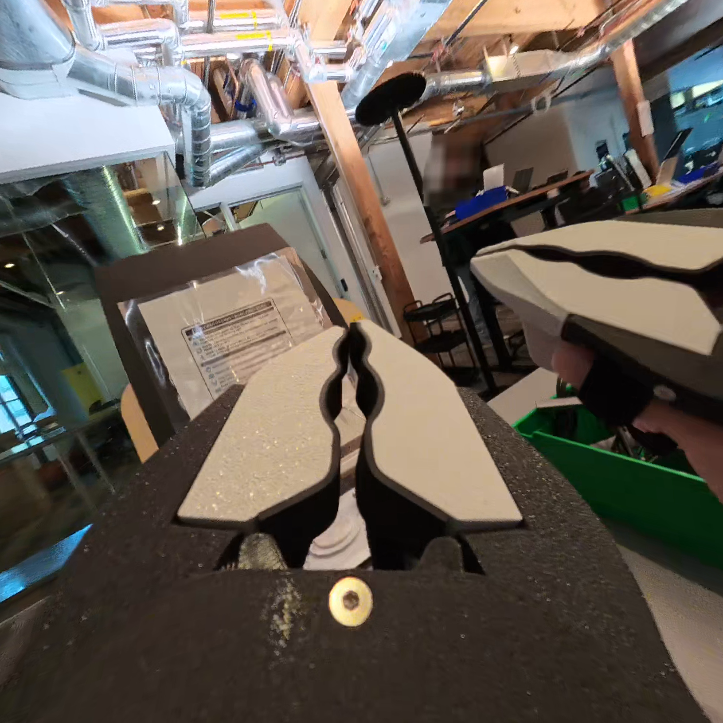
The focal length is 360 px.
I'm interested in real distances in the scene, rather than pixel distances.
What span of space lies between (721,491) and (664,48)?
24.117ft

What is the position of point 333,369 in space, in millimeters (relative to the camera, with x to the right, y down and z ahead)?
(-8, 2, 102)

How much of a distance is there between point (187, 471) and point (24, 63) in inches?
116.62

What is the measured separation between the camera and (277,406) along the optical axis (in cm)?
8.8

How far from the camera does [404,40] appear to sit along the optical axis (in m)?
2.632

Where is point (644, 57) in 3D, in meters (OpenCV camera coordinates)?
(3.934, -4.238, 4.924)

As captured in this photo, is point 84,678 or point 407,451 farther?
point 407,451

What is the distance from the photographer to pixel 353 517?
1.866ft

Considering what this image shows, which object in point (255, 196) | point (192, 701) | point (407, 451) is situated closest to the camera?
point (192, 701)

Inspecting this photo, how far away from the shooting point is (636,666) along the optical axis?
49 millimetres

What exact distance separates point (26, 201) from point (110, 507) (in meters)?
4.750

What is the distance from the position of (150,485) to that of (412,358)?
72mm

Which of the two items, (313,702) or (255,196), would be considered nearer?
(313,702)

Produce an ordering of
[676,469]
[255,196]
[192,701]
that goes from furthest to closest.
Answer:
[255,196] → [676,469] → [192,701]

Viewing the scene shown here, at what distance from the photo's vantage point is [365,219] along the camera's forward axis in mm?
3128

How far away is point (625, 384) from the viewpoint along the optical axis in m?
0.137

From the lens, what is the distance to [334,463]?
0.074 meters

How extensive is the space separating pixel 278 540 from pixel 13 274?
6732mm

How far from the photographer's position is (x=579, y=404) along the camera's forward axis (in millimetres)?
469

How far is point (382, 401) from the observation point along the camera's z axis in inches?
3.57

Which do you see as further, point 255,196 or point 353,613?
point 255,196

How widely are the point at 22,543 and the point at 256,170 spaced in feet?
14.494

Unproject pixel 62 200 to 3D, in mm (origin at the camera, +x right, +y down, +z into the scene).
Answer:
(-2971, -1600, 3441)
